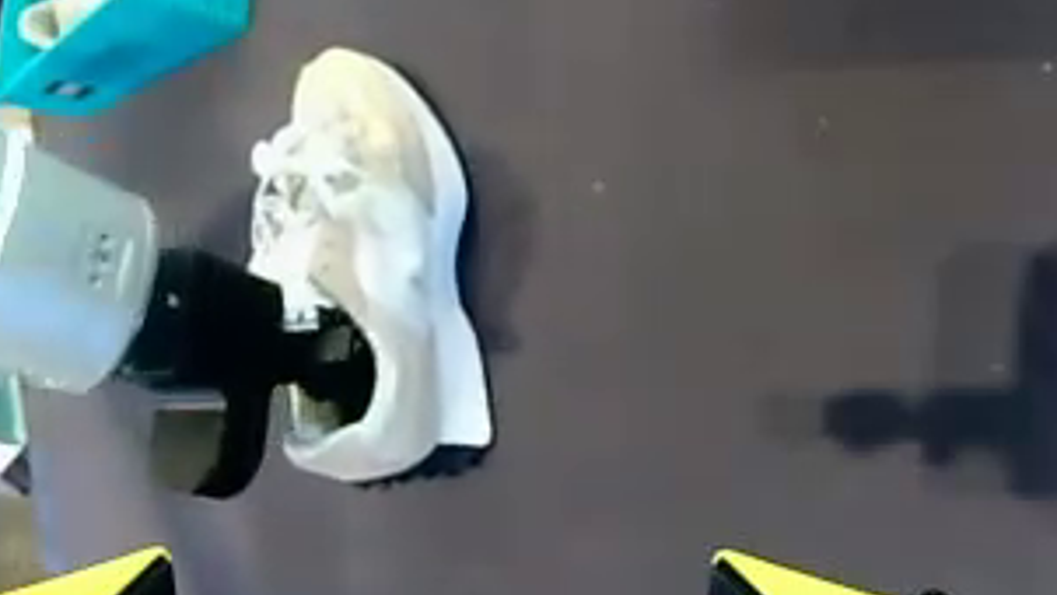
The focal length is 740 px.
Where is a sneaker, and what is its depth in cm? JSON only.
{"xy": [362, 187], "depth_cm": 41.8}
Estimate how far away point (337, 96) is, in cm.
44.5
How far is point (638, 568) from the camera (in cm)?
38.9
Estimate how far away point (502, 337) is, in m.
0.451
